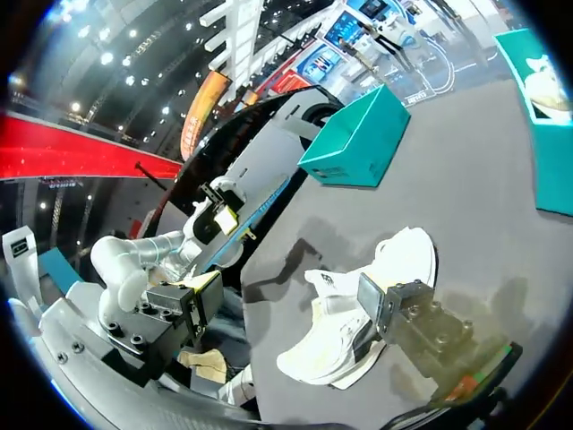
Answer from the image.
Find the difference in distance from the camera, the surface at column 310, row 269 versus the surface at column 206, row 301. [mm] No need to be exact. about 429 mm
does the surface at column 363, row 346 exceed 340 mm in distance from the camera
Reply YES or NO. NO
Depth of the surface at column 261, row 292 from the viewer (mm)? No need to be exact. about 652 mm
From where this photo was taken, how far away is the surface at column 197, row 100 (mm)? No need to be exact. about 5088 mm
